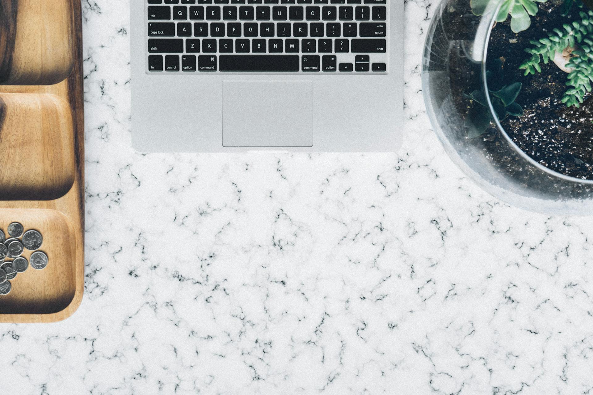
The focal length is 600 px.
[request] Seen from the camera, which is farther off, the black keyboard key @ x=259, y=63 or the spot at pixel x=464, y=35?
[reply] the black keyboard key @ x=259, y=63
